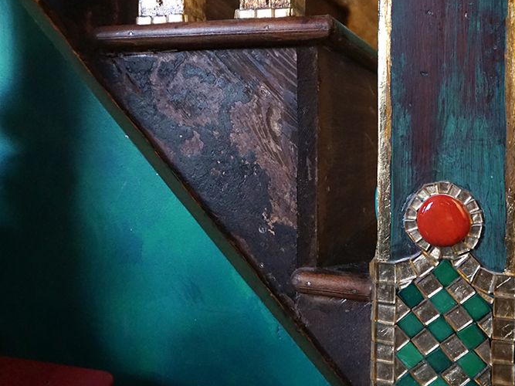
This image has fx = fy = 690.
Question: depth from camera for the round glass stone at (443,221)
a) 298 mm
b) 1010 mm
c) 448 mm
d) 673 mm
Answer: c

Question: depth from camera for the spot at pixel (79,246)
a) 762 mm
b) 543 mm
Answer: b

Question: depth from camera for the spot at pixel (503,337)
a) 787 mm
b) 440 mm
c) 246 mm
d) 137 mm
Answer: b

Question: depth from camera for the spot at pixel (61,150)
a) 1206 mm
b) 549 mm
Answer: b

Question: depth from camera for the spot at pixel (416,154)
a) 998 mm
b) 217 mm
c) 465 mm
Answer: c

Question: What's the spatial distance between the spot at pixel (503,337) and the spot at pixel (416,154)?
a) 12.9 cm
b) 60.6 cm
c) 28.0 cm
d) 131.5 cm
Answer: a

